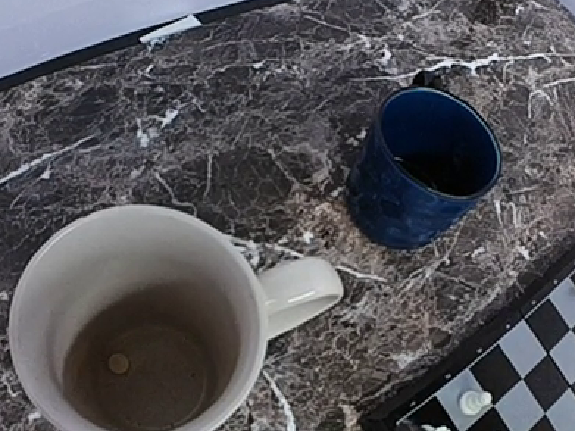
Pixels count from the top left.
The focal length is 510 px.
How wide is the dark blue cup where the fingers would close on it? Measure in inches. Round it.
3 in.
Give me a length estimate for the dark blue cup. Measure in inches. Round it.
4 in.
